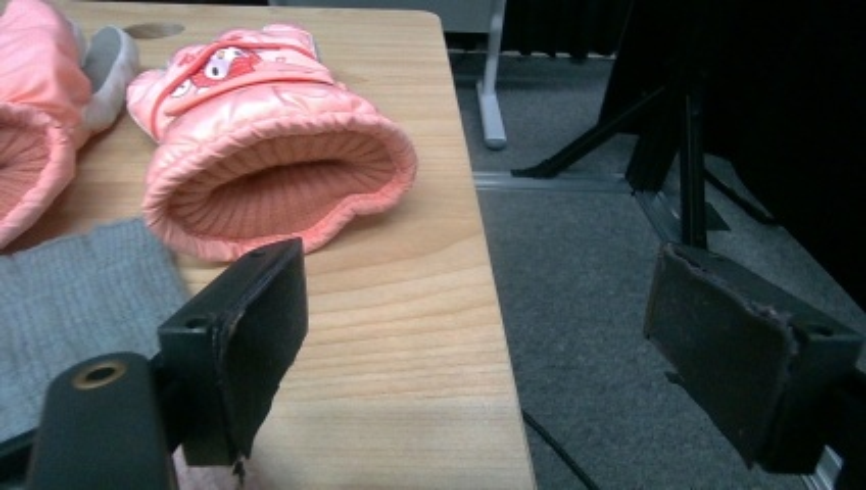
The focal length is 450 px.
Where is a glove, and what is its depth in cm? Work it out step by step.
Location: (284, 158)
Edge pixels: (154, 158), (392, 122)
Size in pixels = sqrt((392 - 154)^2 + (158 - 122)^2) = 241 px
Real size ≈ 8.0 cm
Depth = focal length * real size / size in pixels = 450 * 8.0 / 241 = 14.9 cm
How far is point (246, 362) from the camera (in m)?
0.067
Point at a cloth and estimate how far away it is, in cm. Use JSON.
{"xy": [90, 286], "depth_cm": 14.8}
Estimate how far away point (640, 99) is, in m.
1.172
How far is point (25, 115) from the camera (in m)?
0.160
